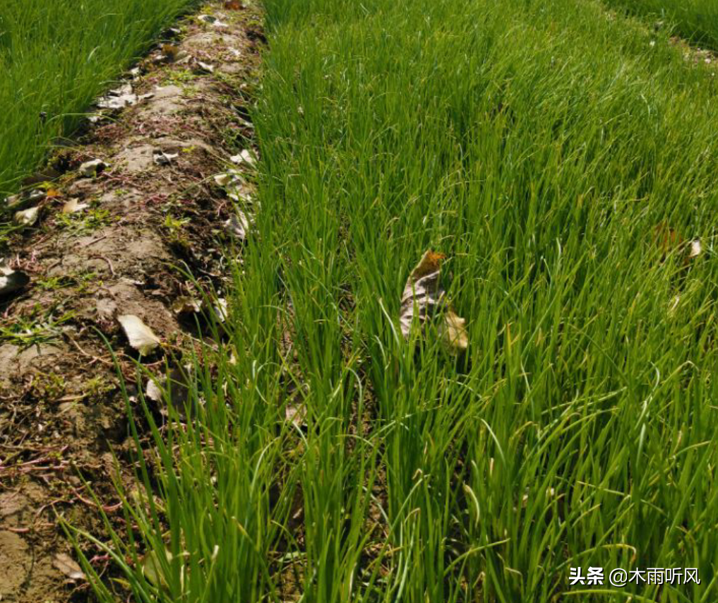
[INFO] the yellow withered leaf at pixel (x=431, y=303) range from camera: 1.5 metres
